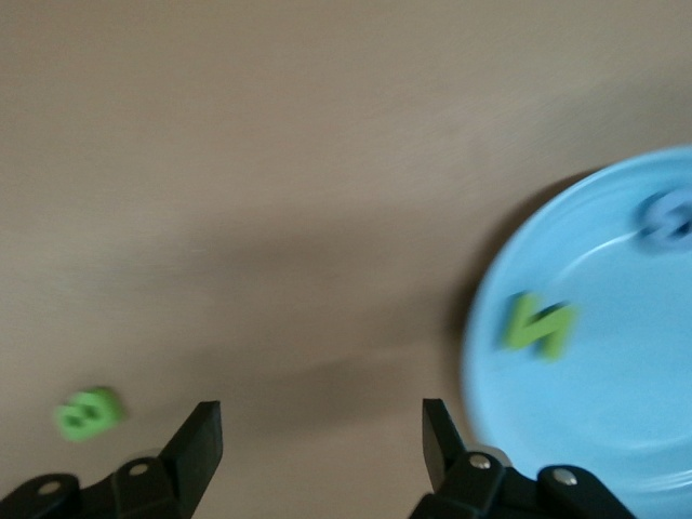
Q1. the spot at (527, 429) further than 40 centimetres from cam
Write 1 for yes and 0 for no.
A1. 0

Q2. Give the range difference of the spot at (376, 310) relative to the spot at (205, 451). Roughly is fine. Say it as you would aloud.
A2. Nine centimetres

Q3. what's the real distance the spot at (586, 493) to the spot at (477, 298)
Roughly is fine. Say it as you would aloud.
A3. Thirteen centimetres

